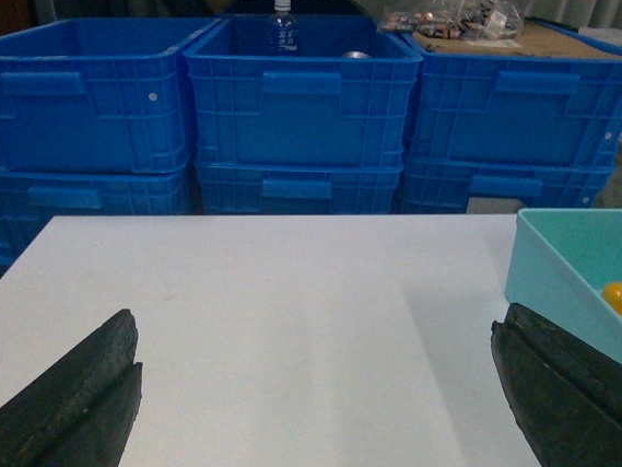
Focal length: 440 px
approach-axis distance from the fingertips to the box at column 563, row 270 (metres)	0.212
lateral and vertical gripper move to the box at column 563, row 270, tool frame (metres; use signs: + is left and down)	(-0.223, 0.153)
